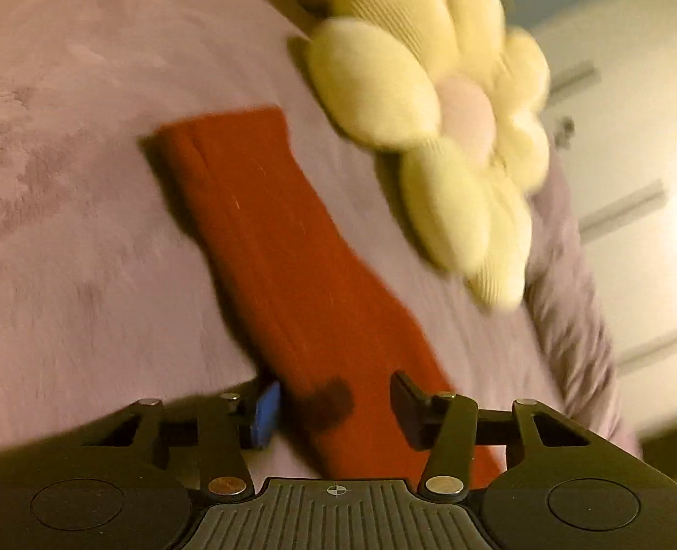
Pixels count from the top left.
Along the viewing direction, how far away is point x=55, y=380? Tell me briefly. Point x=55, y=380 sits about 8.3 cm away.
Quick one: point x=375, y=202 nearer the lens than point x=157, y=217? no
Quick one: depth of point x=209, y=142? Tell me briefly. About 16.1 cm from the camera.
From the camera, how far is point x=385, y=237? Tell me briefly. Close to 31.0 cm.
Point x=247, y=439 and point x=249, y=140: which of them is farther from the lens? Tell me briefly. It would be point x=249, y=140.
